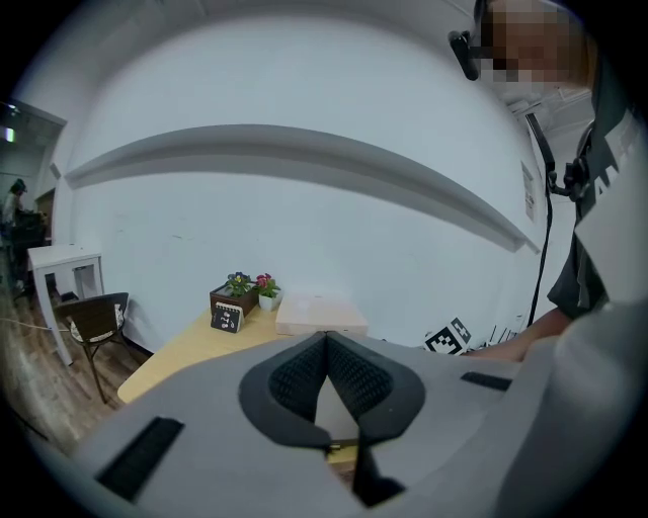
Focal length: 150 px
the spot at column 334, row 322 depth estimate	0.499 meters
camera-to-spot at column 460, row 251 distance	0.784 meters
camera-to-spot at column 275, row 162 distance	0.606 meters
